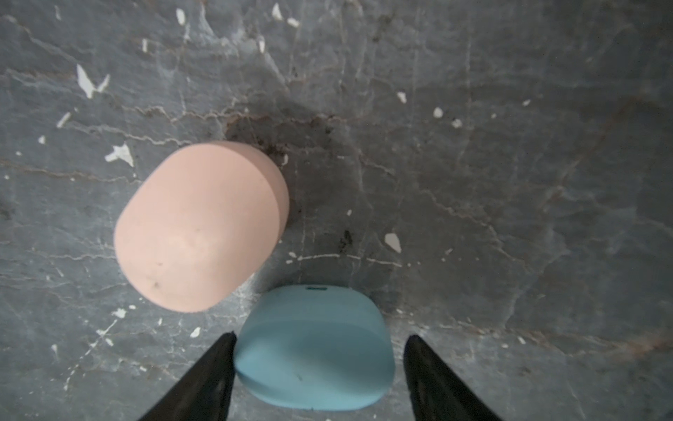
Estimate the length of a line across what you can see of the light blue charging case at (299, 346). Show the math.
Physical span ≈ 5.6 cm
Opposite edges: (236, 344), (392, 351)
Apparent span = sqrt((392 - 236)^2 + (351 - 344)^2) = 156 px
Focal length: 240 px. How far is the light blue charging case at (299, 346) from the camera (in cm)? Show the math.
Distance from the camera = focal length * physical span / apparent span = 240 * 5.6 / 156 = 8.6 cm
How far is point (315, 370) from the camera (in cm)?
7.8
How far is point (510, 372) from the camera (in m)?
0.11
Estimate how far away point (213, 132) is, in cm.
8.6
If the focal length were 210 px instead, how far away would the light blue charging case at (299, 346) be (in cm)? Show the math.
Distance from the camera = focal length * physical span / apparent span = 210 * 5.6 / 156 = 7.5 cm
